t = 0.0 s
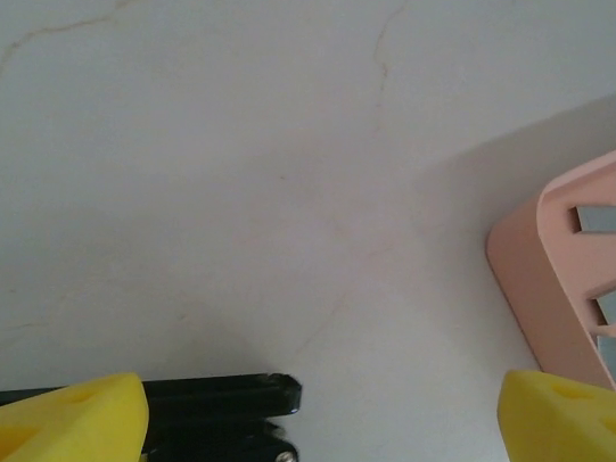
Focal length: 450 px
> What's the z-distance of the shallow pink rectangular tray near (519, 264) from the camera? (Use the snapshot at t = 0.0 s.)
17.5 cm.
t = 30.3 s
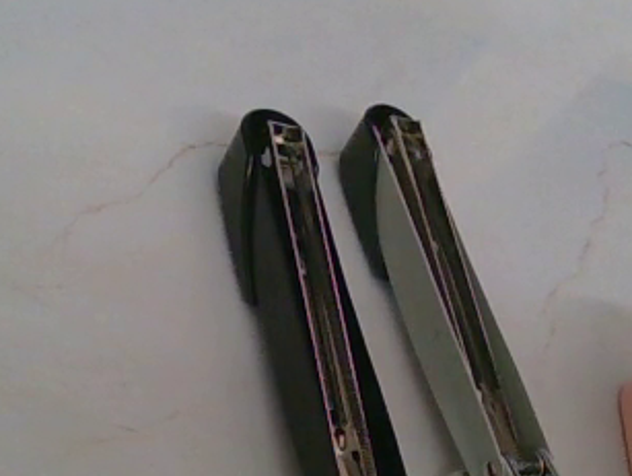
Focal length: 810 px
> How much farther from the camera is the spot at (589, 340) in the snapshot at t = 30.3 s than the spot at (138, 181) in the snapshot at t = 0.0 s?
15.4 cm.
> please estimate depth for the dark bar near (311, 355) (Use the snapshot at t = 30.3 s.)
22.7 cm.
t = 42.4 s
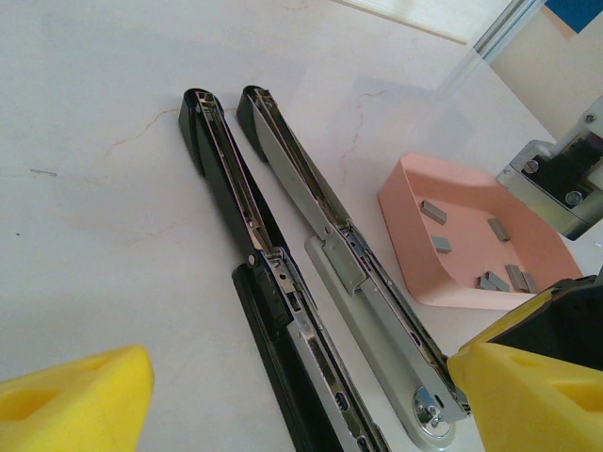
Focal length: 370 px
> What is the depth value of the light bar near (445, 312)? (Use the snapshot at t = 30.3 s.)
26.2 cm.
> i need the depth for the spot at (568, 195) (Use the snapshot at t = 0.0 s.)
21.4 cm.
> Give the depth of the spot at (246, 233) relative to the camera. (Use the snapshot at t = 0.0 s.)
18.0 cm.
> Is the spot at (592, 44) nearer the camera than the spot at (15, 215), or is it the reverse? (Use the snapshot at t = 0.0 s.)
The spot at (15, 215).
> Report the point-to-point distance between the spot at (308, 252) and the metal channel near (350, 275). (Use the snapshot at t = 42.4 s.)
3.7 cm.
